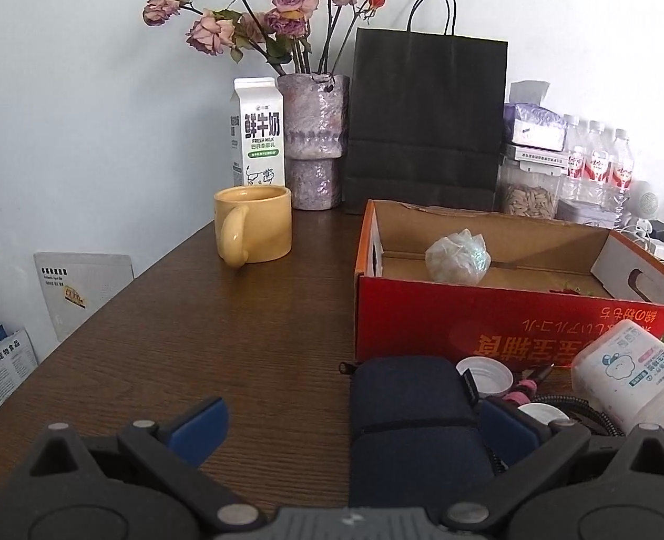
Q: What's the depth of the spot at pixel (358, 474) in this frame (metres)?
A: 0.163 m
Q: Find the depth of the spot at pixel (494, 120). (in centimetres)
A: 56.9 cm
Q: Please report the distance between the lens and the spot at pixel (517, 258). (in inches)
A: 18.0 in
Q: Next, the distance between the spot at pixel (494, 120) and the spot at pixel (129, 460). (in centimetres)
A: 65.1 cm
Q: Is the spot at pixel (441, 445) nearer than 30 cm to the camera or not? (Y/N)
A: Y
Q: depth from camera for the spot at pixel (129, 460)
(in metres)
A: 0.076 m
